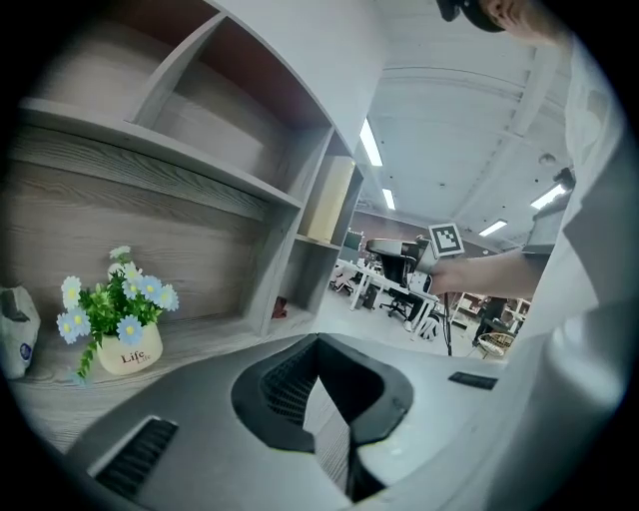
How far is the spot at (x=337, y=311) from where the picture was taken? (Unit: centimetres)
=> 234.8 centimetres
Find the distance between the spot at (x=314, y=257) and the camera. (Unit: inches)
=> 23.6 inches
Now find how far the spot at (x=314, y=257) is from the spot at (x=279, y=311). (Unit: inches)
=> 9.6 inches
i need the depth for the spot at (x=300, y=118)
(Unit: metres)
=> 0.285 metres
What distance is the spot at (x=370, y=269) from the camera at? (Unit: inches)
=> 102.3 inches
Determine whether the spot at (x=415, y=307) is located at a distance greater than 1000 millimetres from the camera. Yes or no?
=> yes
